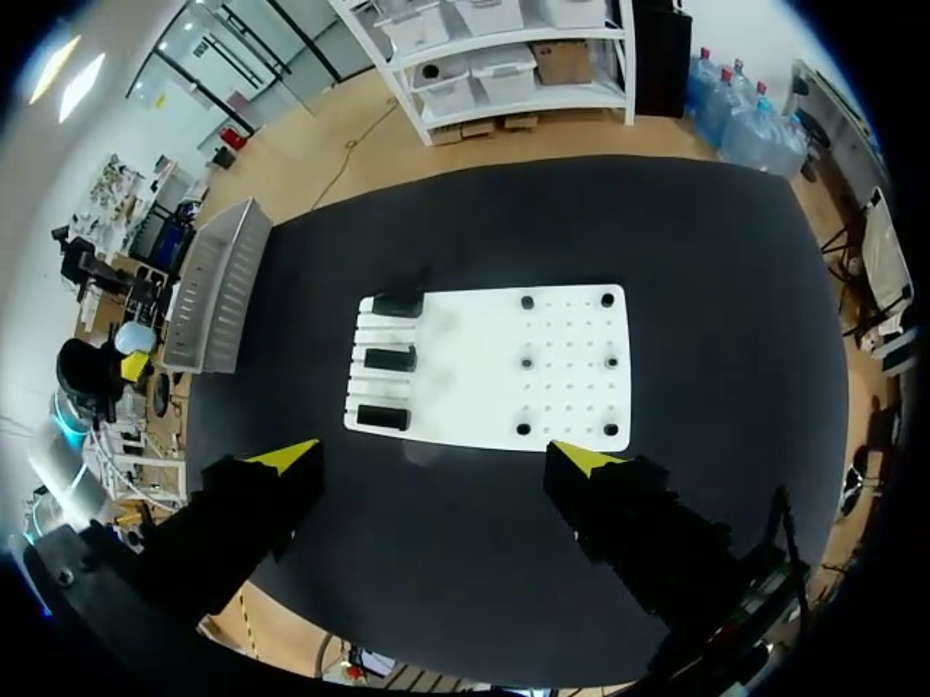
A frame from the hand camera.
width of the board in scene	16 centimetres.
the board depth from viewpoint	29 centimetres.
